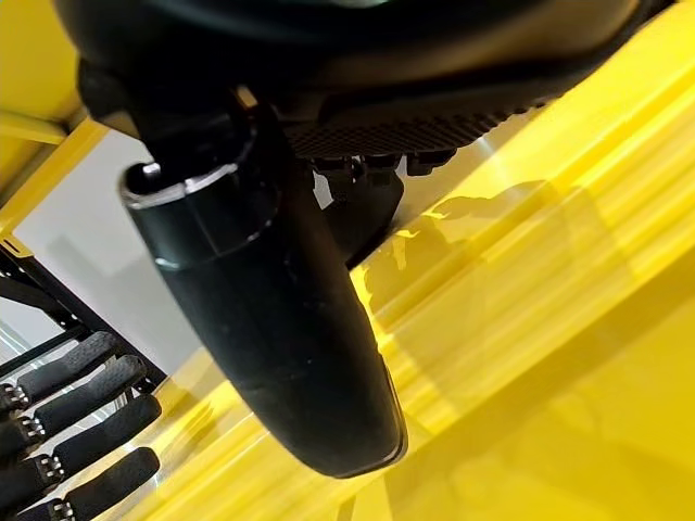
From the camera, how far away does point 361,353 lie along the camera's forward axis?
0.070 m

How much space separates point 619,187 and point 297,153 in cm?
9.8

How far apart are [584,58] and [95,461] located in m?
0.252

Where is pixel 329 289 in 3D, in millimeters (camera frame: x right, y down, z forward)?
(-3, 4, 63)

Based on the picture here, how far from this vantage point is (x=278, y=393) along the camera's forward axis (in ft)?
0.222

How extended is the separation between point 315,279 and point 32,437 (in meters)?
0.207

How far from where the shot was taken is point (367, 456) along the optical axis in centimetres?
8.0

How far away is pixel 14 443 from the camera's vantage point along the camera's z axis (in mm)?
161

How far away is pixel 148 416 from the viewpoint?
0.197 m

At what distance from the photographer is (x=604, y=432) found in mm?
167

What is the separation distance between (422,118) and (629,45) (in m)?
0.198

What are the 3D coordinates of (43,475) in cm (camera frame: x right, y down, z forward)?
(-14.9, 10.1, 15.8)

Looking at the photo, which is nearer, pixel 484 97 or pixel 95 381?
pixel 484 97

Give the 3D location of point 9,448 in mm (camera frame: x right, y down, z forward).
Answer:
(-168, 88, 159)

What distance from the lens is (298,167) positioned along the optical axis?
0.061 m

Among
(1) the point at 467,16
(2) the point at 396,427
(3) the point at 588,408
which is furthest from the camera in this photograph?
(3) the point at 588,408

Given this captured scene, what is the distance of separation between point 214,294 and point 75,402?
18.9cm

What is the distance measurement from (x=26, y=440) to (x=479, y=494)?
0.762 feet

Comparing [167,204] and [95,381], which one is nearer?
[167,204]

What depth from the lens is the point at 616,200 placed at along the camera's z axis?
0.101 metres

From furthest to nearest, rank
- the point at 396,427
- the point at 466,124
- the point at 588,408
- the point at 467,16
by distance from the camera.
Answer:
the point at 588,408
the point at 396,427
the point at 466,124
the point at 467,16

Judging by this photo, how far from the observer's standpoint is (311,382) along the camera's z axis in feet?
0.220

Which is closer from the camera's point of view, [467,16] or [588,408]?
[467,16]
